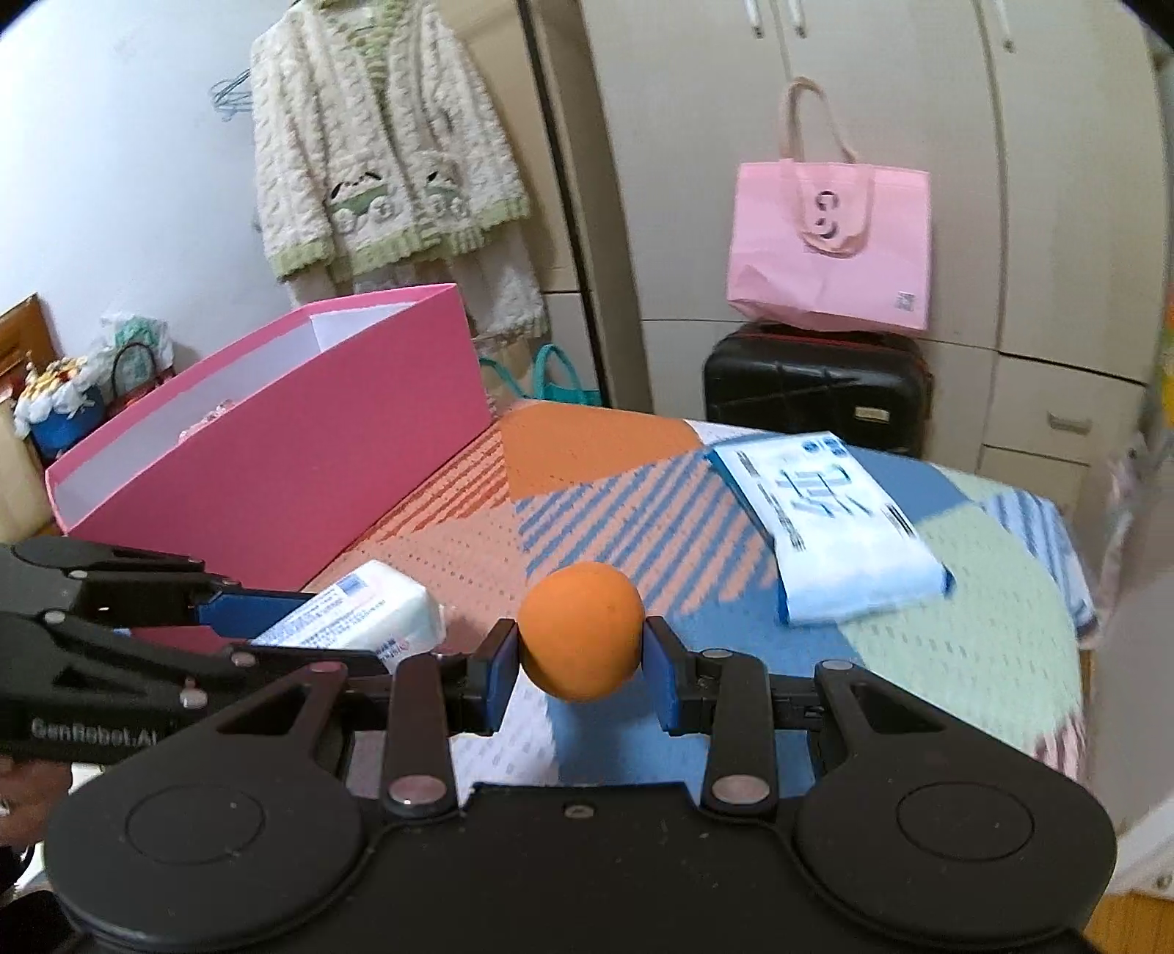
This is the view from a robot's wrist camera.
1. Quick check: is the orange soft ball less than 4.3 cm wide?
Yes.
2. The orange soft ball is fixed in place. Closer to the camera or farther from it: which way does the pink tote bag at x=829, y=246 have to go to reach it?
Closer.
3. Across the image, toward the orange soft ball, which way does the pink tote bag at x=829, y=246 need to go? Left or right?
Left.
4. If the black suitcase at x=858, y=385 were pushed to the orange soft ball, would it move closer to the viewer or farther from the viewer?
Closer.
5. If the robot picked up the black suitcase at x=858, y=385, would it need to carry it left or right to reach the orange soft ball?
Left.
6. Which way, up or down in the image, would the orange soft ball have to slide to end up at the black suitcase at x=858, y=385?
Up.
